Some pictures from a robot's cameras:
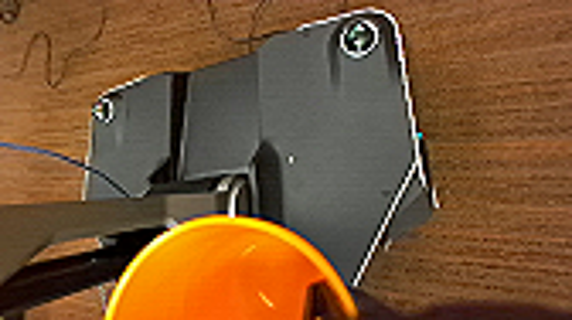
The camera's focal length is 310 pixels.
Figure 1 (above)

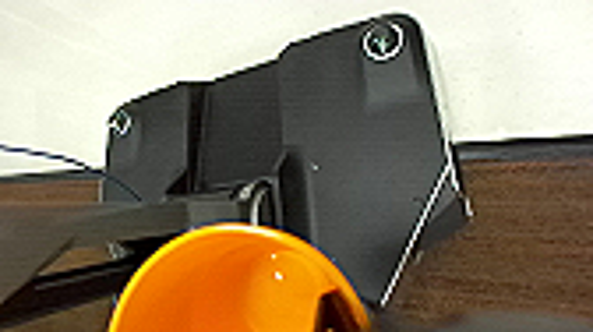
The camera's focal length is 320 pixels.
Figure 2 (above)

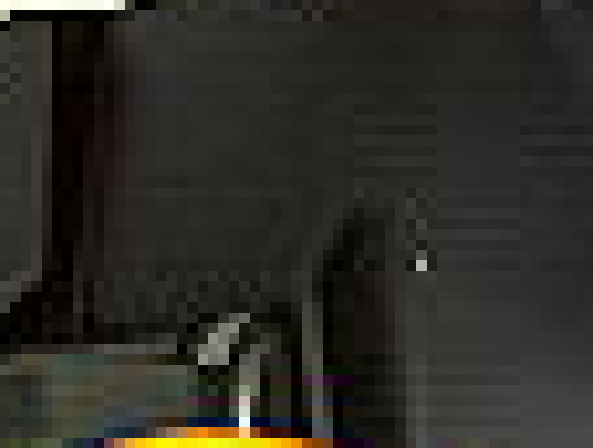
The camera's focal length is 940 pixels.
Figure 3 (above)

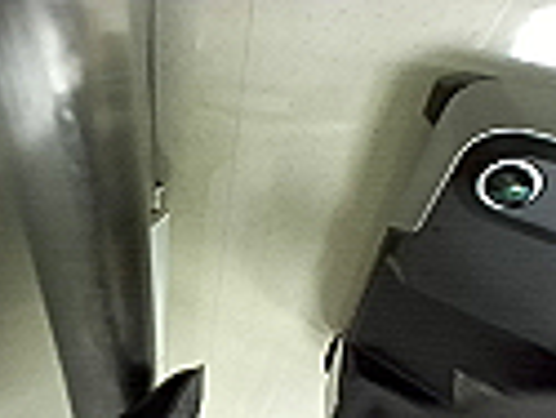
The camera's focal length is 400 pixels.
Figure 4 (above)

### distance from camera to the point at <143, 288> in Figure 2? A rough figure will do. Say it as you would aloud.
One hundred thirty-eight millimetres.

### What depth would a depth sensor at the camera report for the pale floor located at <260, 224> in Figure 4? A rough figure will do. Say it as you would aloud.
Eight hundred eighty-three millimetres.

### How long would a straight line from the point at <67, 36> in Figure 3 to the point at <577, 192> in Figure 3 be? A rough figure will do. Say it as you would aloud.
Three hundred sixty-one millimetres.

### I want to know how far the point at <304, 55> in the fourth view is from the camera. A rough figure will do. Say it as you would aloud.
Six hundred eighty-eight millimetres.

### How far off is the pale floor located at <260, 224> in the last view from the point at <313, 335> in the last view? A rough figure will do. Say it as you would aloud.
Three hundred twenty millimetres.

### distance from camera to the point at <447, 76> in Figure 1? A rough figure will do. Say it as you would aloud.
Five hundred twenty-two millimetres.

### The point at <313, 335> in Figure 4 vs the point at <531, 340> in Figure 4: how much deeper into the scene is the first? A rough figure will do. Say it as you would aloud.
Five hundred seventeen millimetres.

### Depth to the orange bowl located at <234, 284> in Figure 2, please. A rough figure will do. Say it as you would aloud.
One hundred sixty-one millimetres.

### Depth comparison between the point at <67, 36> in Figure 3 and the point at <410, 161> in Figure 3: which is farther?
The point at <67, 36> in Figure 3.

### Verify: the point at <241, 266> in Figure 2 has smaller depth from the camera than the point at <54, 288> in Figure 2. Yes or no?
Yes.

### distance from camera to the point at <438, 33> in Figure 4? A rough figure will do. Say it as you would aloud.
Six hundred seven millimetres.

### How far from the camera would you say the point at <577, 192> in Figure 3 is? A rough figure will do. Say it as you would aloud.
Four hundred twenty-eight millimetres.

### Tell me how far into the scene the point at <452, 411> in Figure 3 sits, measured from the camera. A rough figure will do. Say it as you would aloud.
Four hundred twenty-five millimetres.

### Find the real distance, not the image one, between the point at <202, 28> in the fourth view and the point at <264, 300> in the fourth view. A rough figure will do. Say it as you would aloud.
Six hundred eighteen millimetres.

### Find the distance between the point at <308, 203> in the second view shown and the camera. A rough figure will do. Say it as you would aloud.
Four hundred forty-seven millimetres.

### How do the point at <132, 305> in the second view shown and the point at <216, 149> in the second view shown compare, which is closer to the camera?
The point at <132, 305> in the second view shown.

